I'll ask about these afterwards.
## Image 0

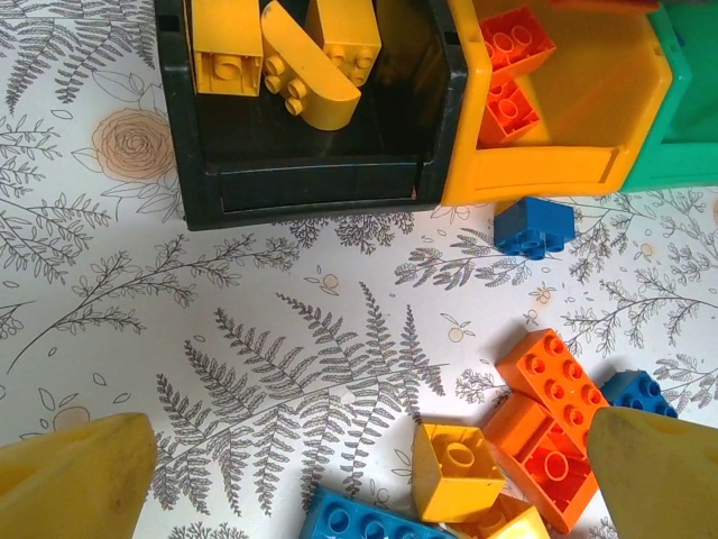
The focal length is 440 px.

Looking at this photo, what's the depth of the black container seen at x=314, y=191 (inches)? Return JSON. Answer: {"result_in": 7.6}
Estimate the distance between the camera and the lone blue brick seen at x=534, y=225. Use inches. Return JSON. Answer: {"result_in": 9.1}
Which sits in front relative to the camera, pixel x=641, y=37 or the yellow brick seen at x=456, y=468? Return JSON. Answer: {"result": "yellow brick seen at x=456, y=468"}
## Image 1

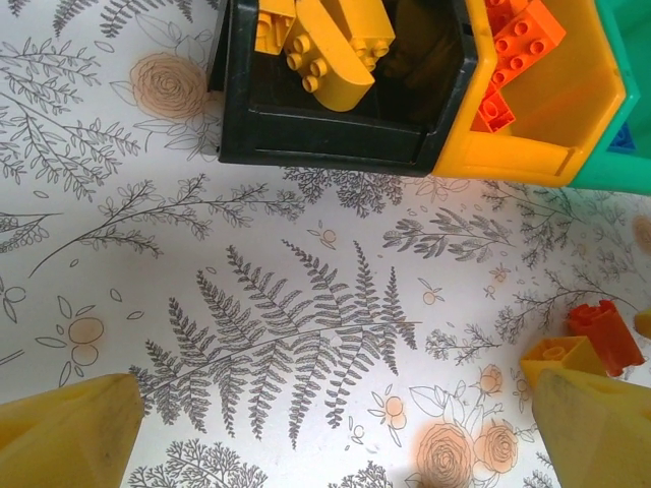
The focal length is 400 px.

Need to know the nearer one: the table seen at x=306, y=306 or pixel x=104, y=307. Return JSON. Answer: {"result": "pixel x=104, y=307"}
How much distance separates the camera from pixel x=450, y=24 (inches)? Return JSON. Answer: {"result_in": 7.9}
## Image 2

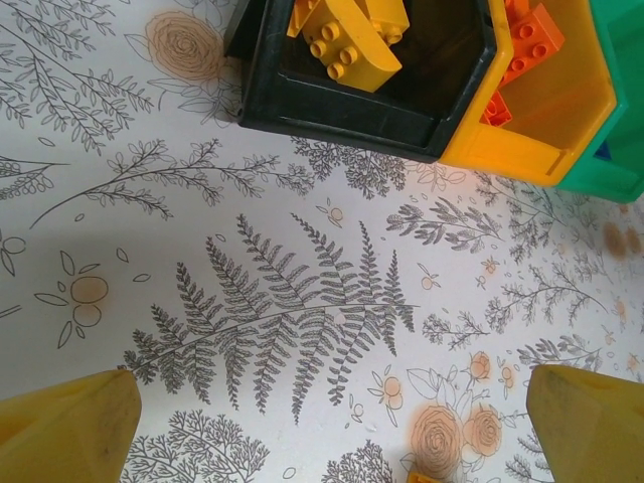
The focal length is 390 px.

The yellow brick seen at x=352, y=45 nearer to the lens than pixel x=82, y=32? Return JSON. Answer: {"result": false}
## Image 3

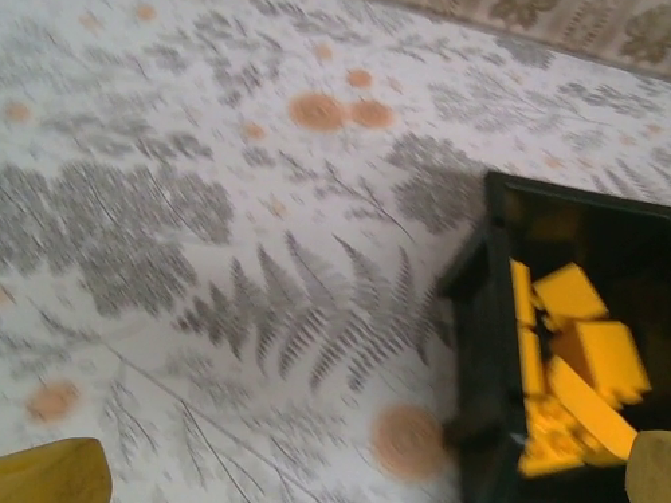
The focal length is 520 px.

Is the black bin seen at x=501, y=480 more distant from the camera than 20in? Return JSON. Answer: {"result": false}
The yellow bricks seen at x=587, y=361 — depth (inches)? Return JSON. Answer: {"result_in": 10.9}
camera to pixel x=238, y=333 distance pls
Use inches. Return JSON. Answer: {"result_in": 11.2}
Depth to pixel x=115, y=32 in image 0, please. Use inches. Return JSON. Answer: {"result_in": 8.9}
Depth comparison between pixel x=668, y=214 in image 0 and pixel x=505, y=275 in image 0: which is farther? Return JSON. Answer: {"result": "pixel x=668, y=214 in image 0"}
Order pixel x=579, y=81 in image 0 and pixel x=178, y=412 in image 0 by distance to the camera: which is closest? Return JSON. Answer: {"result": "pixel x=178, y=412 in image 0"}
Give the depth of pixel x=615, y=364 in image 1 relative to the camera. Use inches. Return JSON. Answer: {"result_in": 10.4}
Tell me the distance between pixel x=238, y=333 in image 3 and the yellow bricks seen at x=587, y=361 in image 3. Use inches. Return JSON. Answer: {"result_in": 7.5}
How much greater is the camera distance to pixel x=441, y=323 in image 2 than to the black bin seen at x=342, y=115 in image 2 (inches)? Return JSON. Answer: {"result_in": 2.2}
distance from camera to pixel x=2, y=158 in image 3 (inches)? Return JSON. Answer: {"result_in": 12.5}
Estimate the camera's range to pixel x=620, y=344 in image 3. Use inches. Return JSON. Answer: {"result_in": 11.2}
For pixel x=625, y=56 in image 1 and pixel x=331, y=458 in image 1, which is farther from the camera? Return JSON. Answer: {"result": "pixel x=625, y=56 in image 1"}
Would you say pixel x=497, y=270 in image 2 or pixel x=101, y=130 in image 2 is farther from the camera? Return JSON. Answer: {"result": "pixel x=497, y=270 in image 2"}
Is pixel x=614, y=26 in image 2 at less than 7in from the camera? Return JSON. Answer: {"result": false}
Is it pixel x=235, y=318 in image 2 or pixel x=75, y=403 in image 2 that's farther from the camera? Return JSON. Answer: {"result": "pixel x=235, y=318 in image 2"}
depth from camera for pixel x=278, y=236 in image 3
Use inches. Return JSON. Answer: {"result_in": 12.7}
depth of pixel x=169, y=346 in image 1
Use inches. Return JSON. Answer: {"result_in": 7.0}
